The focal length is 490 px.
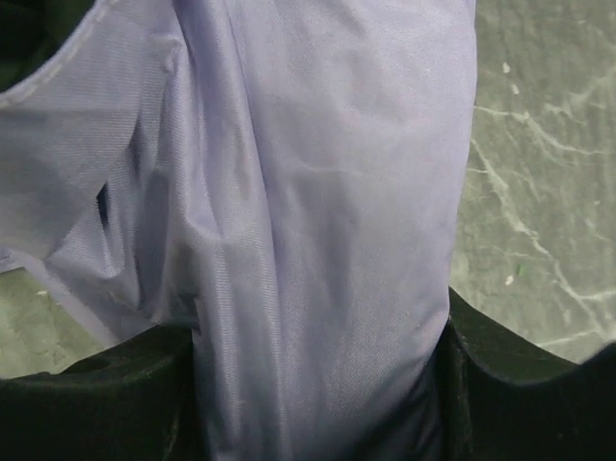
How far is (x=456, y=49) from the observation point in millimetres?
83

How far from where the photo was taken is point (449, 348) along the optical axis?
0.280 feet

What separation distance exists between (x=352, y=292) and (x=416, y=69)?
3.9 cm

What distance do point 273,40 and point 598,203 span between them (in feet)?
0.757

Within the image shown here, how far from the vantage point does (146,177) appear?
0.084m

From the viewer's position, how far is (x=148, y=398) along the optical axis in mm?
66

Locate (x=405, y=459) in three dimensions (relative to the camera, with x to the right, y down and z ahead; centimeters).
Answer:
(1.9, 4.4, 9.4)

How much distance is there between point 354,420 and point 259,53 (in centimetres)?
6.4

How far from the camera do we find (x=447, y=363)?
8.5cm

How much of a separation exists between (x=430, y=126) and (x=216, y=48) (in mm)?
37

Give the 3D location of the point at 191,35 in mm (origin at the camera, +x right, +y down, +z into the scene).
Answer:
(-18, -30, 77)

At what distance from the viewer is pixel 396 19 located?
78 millimetres

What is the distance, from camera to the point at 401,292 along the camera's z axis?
0.085 meters

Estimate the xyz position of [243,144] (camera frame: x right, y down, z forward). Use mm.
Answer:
(-10, -13, 78)

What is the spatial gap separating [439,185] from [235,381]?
4.8 centimetres

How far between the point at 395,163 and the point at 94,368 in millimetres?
55

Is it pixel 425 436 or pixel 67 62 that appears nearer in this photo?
pixel 67 62

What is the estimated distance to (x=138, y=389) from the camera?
64mm

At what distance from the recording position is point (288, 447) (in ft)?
0.286
